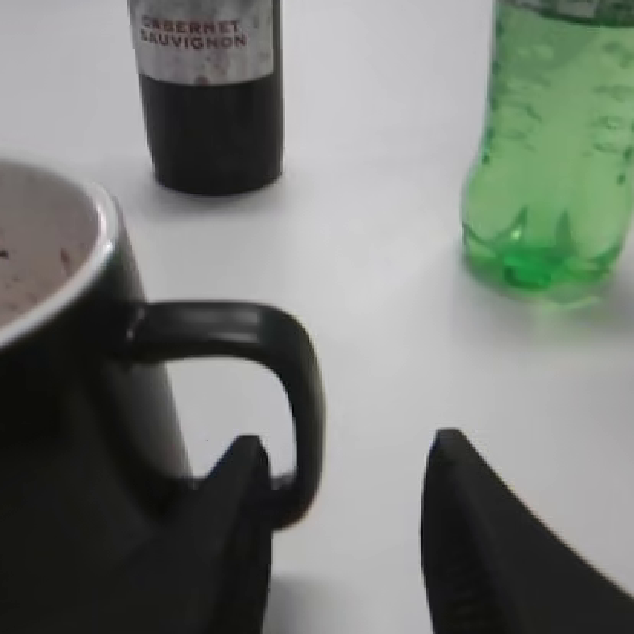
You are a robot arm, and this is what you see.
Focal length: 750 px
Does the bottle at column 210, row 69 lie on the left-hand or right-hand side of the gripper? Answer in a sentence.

To center on the bottle at column 210, row 69, the arm must translate left.

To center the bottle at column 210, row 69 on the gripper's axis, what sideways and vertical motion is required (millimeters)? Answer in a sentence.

In the gripper's frame, pointing the fingers straight at the bottle at column 210, row 69 calls for a shift of 50 mm to the left and 48 mm up.

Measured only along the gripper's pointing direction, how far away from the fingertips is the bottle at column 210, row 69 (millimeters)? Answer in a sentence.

The forward distance from the fingertips along the gripper's pointing direction to the bottle at column 210, row 69 is 207 mm.

